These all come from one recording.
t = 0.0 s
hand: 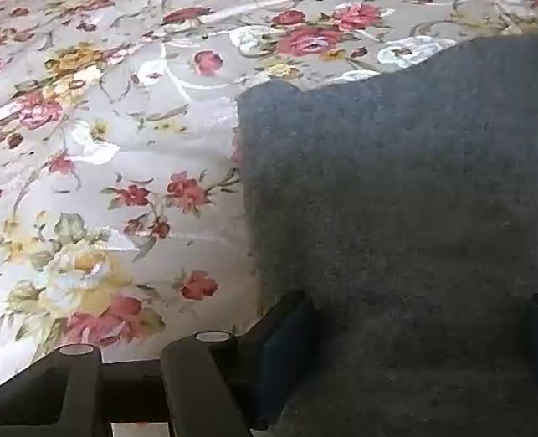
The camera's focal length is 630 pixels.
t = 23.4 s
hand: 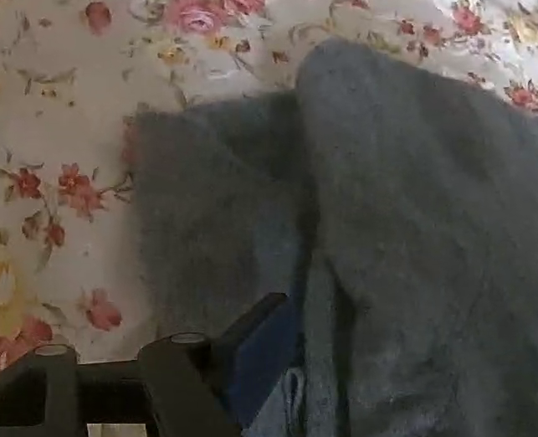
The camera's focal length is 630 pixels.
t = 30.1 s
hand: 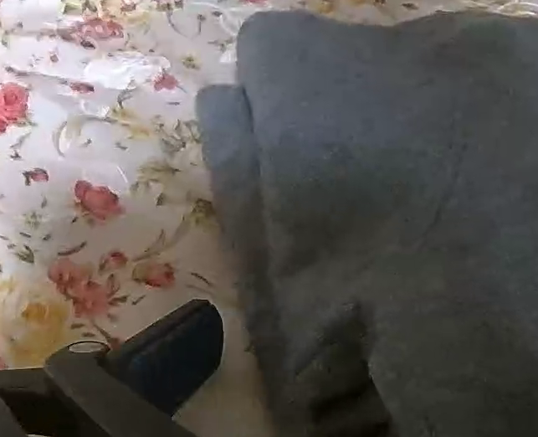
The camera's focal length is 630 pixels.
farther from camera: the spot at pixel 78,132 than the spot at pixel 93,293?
Yes
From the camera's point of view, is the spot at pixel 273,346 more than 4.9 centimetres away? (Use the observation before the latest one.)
Yes
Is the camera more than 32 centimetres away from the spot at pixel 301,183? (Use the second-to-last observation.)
No
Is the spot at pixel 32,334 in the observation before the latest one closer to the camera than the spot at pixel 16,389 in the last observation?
No
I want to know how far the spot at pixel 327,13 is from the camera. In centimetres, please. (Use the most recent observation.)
~26.9 centimetres
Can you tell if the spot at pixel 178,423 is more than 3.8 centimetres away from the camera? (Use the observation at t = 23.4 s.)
Yes
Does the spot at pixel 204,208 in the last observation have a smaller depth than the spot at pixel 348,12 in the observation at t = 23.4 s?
Yes
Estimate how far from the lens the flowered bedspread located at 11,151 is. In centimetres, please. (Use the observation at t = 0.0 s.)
~22.0 centimetres
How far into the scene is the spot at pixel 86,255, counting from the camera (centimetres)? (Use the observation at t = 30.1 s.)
~16.4 centimetres
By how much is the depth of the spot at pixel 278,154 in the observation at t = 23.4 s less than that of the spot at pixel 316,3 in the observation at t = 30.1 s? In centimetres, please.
6.0 centimetres
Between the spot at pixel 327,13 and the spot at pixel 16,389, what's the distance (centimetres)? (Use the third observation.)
~22.5 centimetres
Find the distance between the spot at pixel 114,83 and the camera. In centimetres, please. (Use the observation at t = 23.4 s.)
~21.4 centimetres
